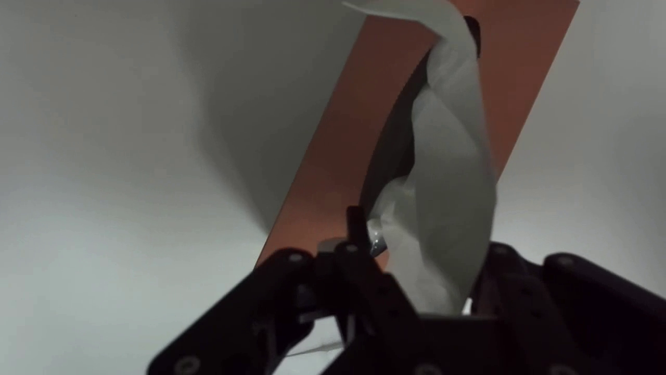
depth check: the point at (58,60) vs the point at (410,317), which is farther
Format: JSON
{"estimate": "point at (58,60)"}

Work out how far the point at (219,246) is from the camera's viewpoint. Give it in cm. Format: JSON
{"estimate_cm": 35.4}

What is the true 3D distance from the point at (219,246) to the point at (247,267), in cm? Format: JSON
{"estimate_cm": 3.3}

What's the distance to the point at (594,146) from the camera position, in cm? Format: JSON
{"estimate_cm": 35.7}

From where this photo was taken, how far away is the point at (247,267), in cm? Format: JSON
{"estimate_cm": 35.5}

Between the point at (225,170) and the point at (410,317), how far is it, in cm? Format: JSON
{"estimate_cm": 29.4}

